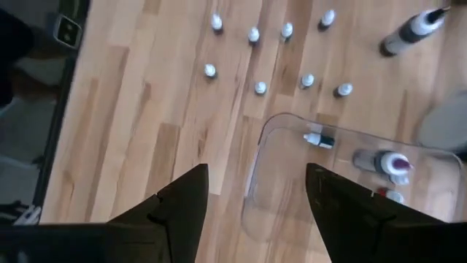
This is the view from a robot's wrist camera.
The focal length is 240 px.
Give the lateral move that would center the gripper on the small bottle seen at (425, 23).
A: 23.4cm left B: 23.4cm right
B

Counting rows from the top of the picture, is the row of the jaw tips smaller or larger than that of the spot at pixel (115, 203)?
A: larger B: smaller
B

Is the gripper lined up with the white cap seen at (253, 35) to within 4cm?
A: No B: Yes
A

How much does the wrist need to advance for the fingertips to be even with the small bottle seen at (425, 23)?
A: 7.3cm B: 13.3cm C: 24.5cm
C

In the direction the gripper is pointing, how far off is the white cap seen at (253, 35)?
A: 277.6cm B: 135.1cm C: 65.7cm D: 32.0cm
D

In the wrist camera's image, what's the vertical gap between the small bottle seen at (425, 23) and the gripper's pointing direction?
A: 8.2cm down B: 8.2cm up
B

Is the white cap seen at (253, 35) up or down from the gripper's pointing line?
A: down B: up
B

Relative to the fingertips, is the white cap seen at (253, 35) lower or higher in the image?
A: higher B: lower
A

